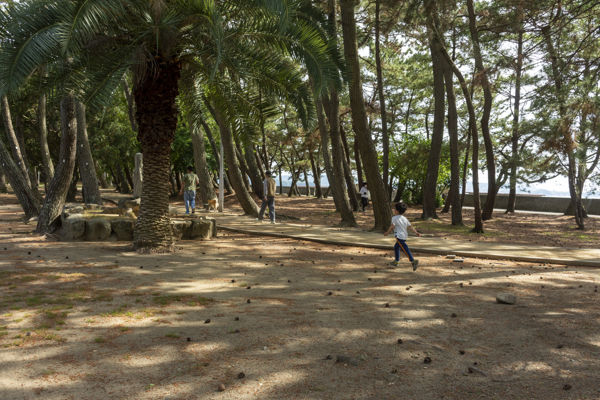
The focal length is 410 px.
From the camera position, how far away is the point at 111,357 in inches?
155

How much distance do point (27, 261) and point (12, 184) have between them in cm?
732

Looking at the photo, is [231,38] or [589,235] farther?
[589,235]

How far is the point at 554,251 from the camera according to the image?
34.3 ft

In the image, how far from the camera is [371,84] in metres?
30.6

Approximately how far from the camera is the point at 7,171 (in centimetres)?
1323

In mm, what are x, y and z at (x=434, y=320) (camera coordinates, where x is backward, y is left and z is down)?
(-5250, -1710, 1527)

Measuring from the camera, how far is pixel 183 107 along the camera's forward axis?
502 inches

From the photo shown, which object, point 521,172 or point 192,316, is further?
point 521,172

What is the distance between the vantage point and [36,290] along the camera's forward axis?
241 inches

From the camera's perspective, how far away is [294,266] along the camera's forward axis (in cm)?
857

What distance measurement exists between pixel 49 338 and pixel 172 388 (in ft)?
6.17

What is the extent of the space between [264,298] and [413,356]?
2630mm

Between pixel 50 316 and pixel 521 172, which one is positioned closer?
pixel 50 316

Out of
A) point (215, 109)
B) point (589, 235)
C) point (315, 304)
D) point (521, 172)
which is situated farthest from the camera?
point (521, 172)

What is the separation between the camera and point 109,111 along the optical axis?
25172mm

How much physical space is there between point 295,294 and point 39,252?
6.06 m

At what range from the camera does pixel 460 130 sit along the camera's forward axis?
99.7 feet

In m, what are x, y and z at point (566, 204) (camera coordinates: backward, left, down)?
(-28.03, -18.05, 0.32)

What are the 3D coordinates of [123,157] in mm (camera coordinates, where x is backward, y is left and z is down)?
(-25797, 11040, -2654)

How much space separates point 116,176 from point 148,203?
127ft

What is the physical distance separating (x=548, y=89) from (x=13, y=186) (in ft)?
56.8

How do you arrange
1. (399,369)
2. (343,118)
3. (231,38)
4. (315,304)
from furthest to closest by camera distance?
1. (343,118)
2. (231,38)
3. (315,304)
4. (399,369)
